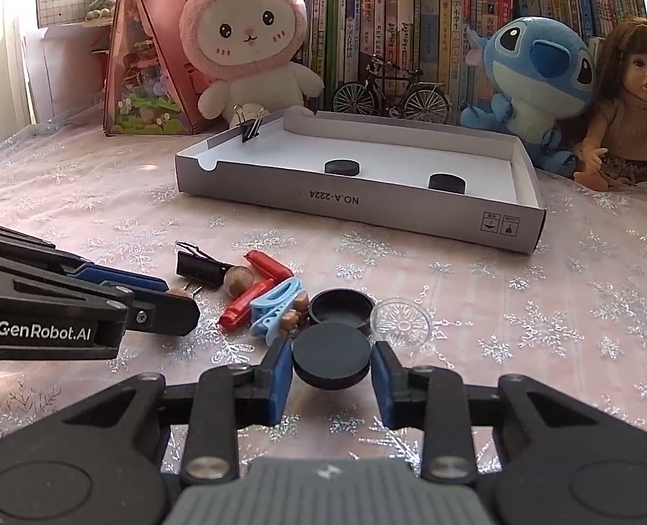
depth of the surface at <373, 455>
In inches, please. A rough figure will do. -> 6 inches.
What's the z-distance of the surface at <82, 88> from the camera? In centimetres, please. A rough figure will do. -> 67 centimetres.
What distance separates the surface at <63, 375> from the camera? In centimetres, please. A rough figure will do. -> 18 centimetres.
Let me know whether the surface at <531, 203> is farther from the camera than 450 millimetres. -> Nope.
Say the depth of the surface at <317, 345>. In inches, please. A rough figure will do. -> 6 inches.
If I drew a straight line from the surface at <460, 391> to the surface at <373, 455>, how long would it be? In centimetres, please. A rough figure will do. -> 8 centimetres.
